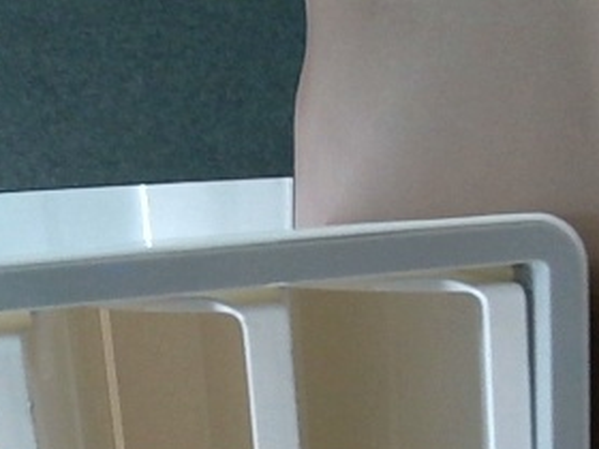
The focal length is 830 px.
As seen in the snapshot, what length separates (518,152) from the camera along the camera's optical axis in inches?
10.78

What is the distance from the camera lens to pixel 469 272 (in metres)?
0.225

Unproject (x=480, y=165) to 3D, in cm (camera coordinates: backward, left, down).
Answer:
(-30.6, -6.5, -2.1)

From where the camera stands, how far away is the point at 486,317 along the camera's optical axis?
0.742ft

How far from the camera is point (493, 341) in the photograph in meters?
0.226

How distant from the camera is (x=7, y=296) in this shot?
19.3 centimetres

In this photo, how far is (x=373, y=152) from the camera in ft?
1.453

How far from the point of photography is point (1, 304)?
0.633ft

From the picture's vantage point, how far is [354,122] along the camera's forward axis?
478 millimetres

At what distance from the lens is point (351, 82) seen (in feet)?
1.577

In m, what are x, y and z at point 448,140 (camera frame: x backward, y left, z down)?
(-0.337, -0.059, -0.033)
